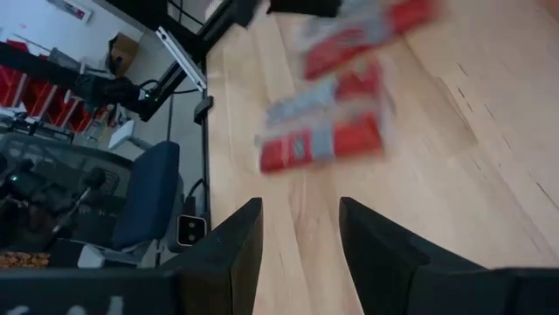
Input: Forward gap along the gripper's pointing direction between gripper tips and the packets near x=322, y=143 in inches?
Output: approximately 7.9 in
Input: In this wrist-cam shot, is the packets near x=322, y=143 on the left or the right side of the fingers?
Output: right
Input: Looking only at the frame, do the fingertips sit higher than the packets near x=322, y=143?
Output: no
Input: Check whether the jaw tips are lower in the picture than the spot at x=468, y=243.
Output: no
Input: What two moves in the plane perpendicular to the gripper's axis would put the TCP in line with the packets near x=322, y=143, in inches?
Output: right 1.5 in, down 1.4 in
